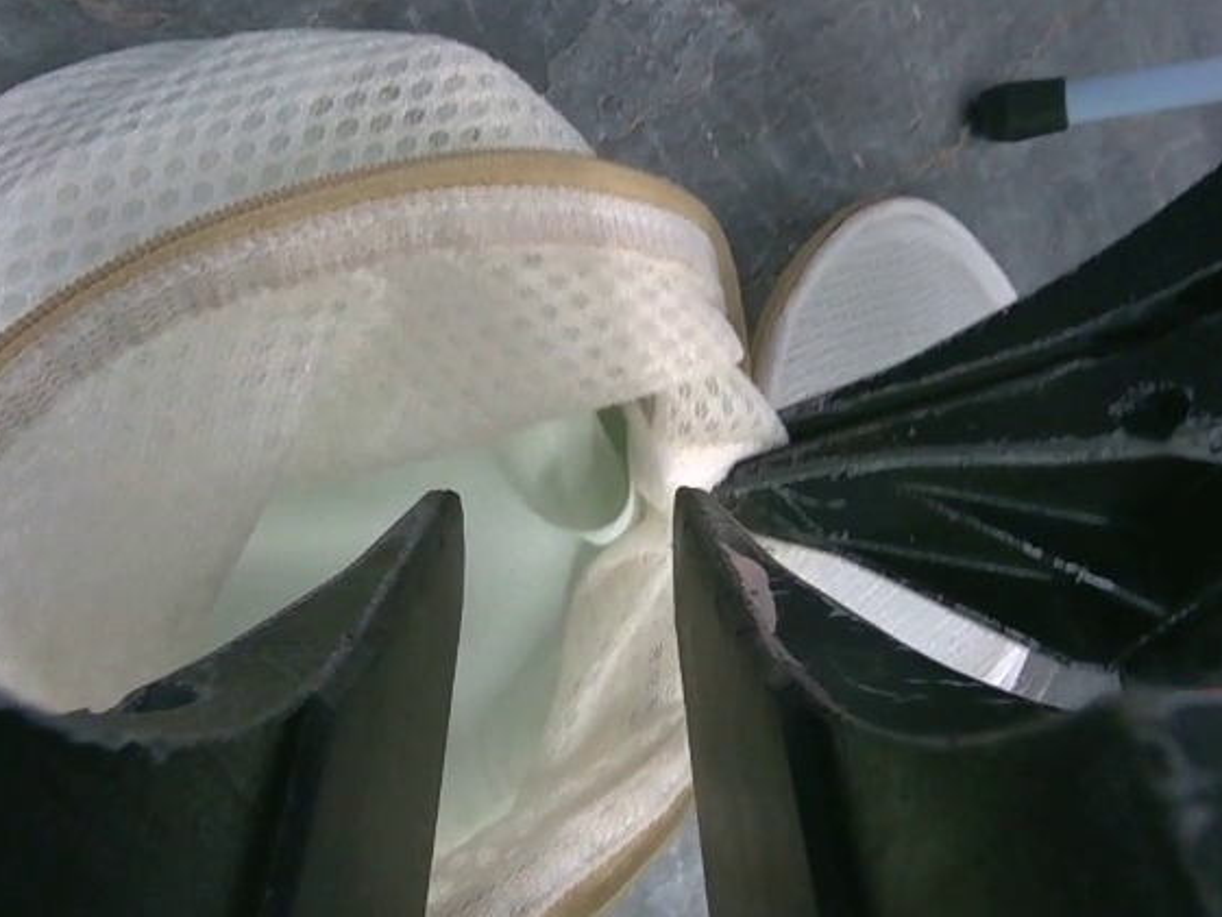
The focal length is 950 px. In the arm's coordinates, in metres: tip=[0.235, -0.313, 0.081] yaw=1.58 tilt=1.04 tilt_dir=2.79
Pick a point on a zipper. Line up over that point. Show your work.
Zipper: at (386, 181)
Spot straight below the gripper: (515, 509)
Offset right in the image ≈ -0.034 m
Offset up in the image ≈ 0.045 m
Image right, in the arm's axes = (cos(yaw), sin(yaw)) = (cos(1.58), sin(1.58)) = (-0.009, 1.000)
Image up, in the arm's axes = (-sin(yaw), cos(yaw)) = (-1.000, -0.009)
Move = offset right × image right + offset up × image up = -0.034 × (-0.009, 1.000) + 0.045 × (-1.000, -0.009) = (-0.045, -0.034) m
Target = tip + move = (0.235, -0.313) + (-0.045, -0.034) = (0.190, -0.347) m
Distance to move = √((-0.045)² + (-0.034)²) = 0.056 m
Lined up to begin with (within 0.02 m)? 0.056 ≥ 0.02, so no
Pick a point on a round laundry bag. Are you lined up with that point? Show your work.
Round laundry bag: at (258, 286)
Spot straight below the gripper: (515, 509)
Offset right in the image ≈ -0.049 m
Offset up in the image ≈ 0.031 m
Image right, in the arm's axes = (cos(yaw), sin(yaw)) = (cos(1.58), sin(1.58)) = (-0.009, 1.000)
Image up, in the arm's axes = (-sin(yaw), cos(yaw)) = (-1.000, -0.009)
Move = offset right × image right + offset up × image up = -0.049 × (-0.009, 1.000) + 0.031 × (-1.000, -0.009) = (-0.031, -0.049) m
Target = tip + move = (0.235, -0.313) + (-0.031, -0.049) = (0.204, -0.362) m
Distance to move = √((-0.031)² + (-0.049)²) = 0.058 m
Lined up (within 0.02 m)? 0.058 ≥ 0.02, so no
